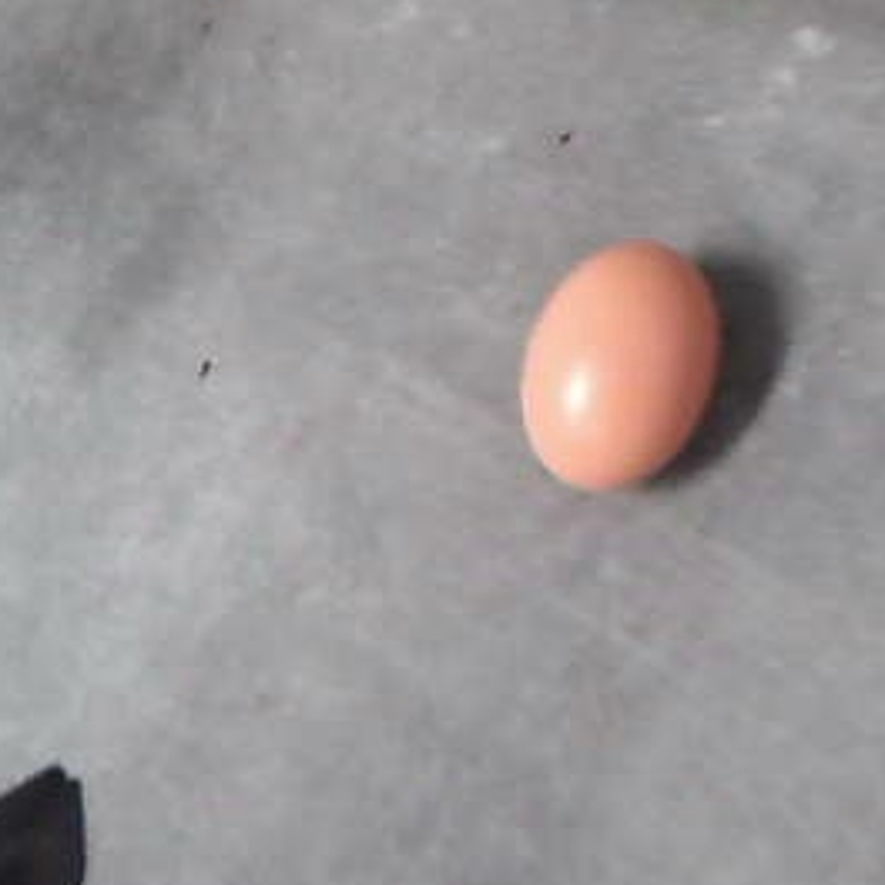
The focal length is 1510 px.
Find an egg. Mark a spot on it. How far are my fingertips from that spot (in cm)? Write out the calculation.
Where the fingertips would meet: at (501, 810), depth ≈ 12.3 cm
Egg: at (621, 353), depth ≈ 33.4 cm
Ahead = object depth - fingertip depth = 33.4 - 12.3 = 21.1 cm
Right of the fingertips ≈ 2.8 cm
Down from the fingertips ≈ -5.1 cm
Distance = sqrt(ahead^2 + right^2 + down^2) = sqrt(21.1^2 + 2.8^2 + (-5.1)^2) = 21.9 cm
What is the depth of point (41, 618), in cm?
43.0
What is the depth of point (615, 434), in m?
0.333
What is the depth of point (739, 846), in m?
0.320
